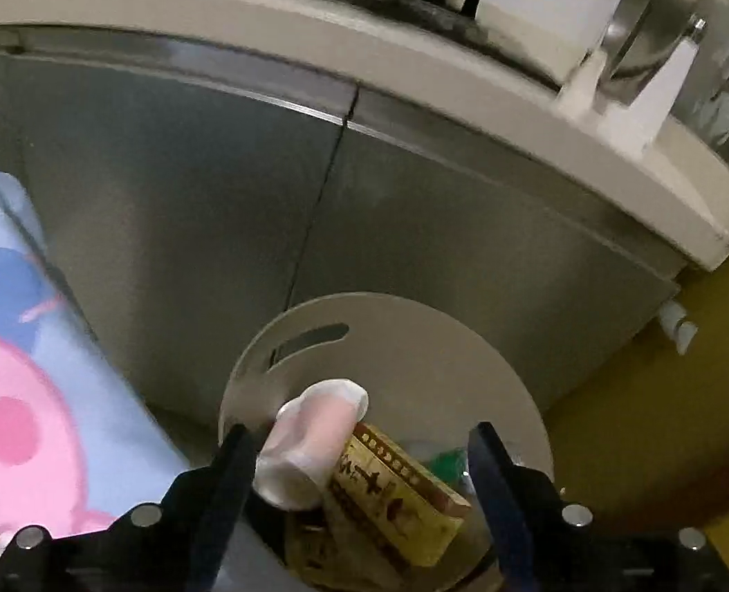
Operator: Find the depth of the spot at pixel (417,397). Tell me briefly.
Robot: Looking through the camera, the spot at pixel (417,397) is about 331 millimeters away.
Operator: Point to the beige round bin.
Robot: (436,323)
